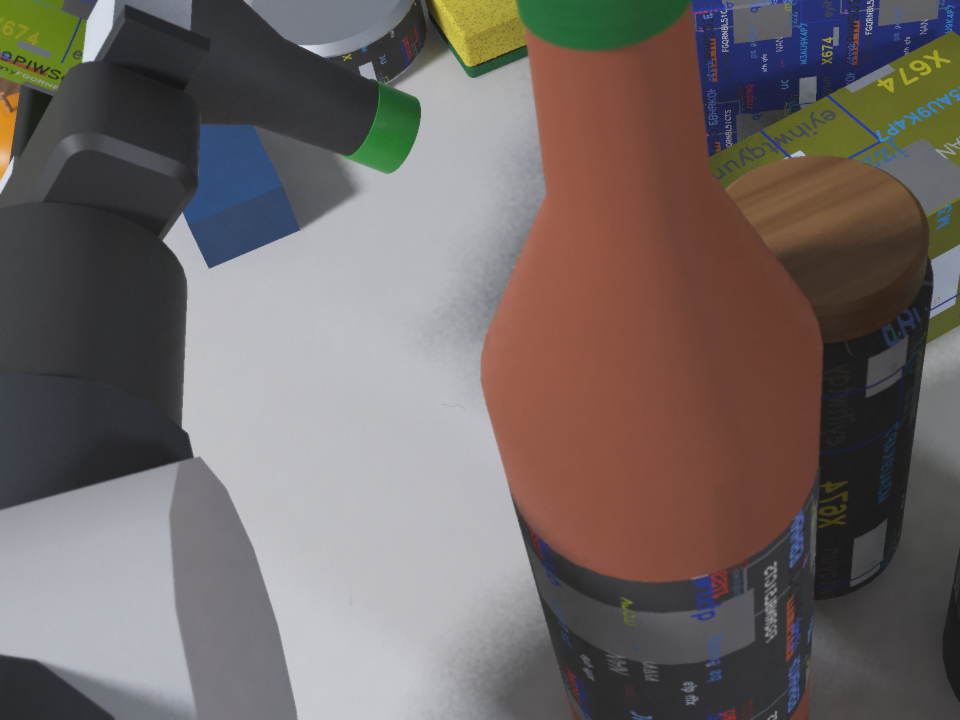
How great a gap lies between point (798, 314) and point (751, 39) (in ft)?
0.88

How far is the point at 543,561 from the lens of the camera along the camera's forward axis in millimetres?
335

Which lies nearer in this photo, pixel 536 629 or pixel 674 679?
pixel 674 679

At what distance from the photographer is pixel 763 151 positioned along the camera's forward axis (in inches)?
19.50

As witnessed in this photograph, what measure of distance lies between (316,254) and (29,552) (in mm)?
343

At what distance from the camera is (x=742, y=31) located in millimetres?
528

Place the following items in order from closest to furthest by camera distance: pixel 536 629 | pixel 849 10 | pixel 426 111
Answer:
pixel 536 629 < pixel 849 10 < pixel 426 111

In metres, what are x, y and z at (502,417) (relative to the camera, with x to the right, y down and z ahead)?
(0.005, 0.012, 0.299)

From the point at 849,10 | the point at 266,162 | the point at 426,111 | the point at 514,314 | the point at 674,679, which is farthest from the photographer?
the point at 426,111

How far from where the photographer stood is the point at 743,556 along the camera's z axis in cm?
31.1

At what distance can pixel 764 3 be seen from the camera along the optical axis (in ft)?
1.70

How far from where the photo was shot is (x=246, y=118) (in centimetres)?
46.8

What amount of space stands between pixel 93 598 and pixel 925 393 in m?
0.34

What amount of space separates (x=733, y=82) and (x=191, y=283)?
0.25 metres

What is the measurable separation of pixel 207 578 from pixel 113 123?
125 mm

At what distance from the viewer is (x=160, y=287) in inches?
14.22

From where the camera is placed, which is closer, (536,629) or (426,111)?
(536,629)

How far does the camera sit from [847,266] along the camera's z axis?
35.6 centimetres

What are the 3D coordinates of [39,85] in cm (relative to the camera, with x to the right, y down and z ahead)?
(-13.9, -8.7, 43.6)

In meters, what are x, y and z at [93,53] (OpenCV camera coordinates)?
(-0.106, -0.084, 0.377)

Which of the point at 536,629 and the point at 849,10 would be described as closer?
the point at 536,629

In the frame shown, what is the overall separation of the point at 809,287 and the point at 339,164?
33.3 centimetres

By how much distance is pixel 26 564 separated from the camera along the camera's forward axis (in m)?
0.28
